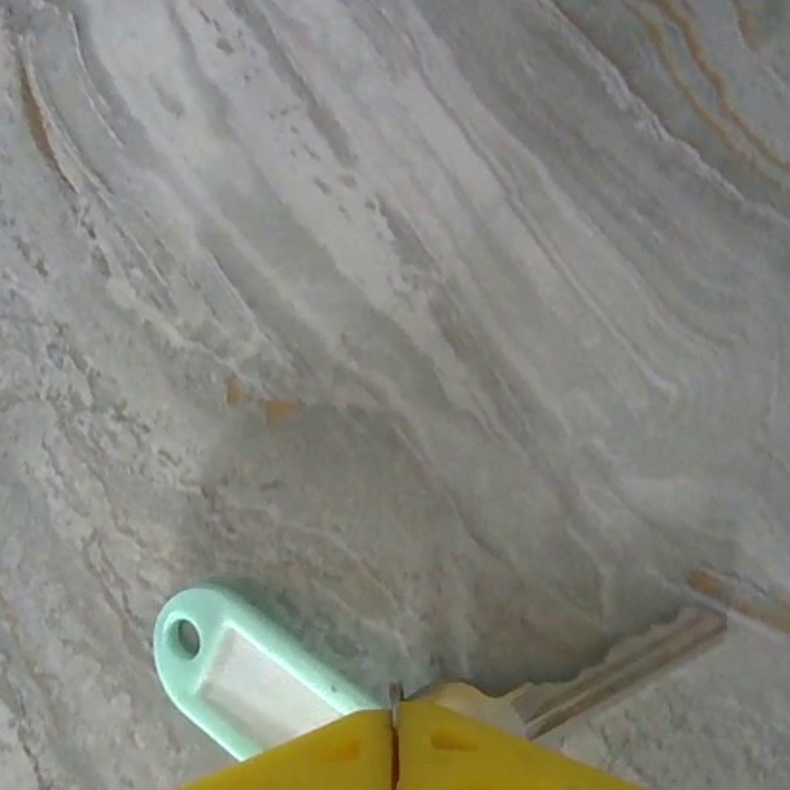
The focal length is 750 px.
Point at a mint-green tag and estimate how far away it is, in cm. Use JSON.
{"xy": [242, 675], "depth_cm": 11.6}
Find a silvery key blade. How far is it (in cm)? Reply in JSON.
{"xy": [626, 672], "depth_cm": 10.7}
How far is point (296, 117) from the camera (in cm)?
11.5
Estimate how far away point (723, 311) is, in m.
0.103
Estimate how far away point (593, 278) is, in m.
0.107
